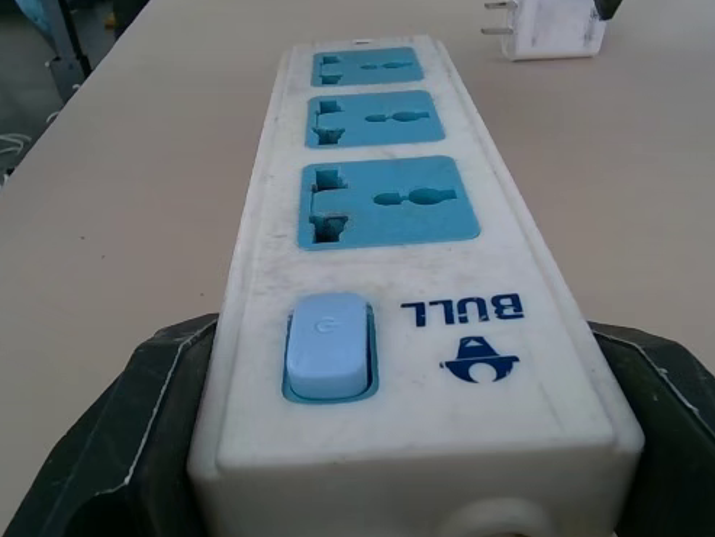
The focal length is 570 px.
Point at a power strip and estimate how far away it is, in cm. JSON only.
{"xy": [412, 402], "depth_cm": 7.1}
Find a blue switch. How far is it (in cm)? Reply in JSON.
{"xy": [329, 350], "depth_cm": 7.3}
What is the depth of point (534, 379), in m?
0.072
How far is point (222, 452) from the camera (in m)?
0.066
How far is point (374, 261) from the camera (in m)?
0.093
